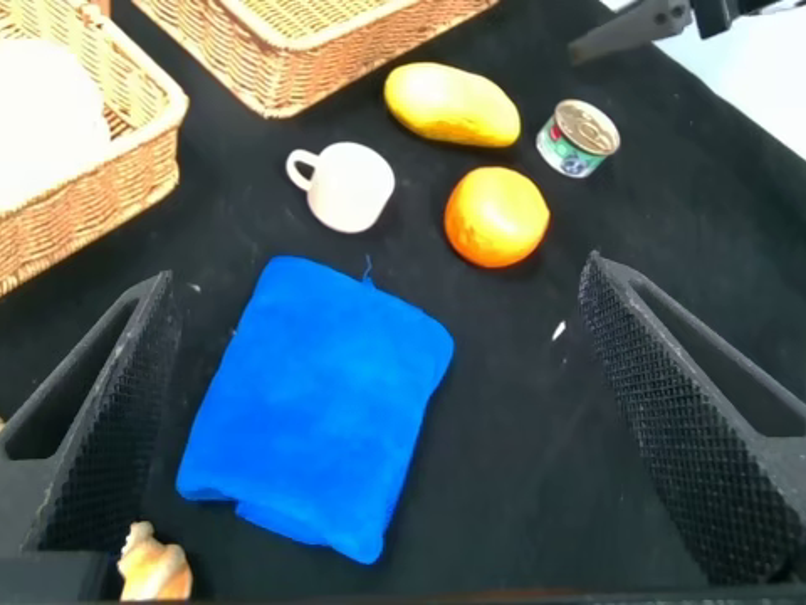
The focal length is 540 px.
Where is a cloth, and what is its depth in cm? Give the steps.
Location: (319, 404)
Opposite edges: (271, 532), (363, 279)
Size in the image = √((363 - 271)² + (532 - 279)²) = 269 px
Actual size ≈ 15.2 cm
Distance from the camera = focal length · actual size / size in the image = 540 · 15.2 / 269 = 30.5 cm
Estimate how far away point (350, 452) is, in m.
0.27
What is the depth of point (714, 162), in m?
0.59
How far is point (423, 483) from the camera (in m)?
0.31
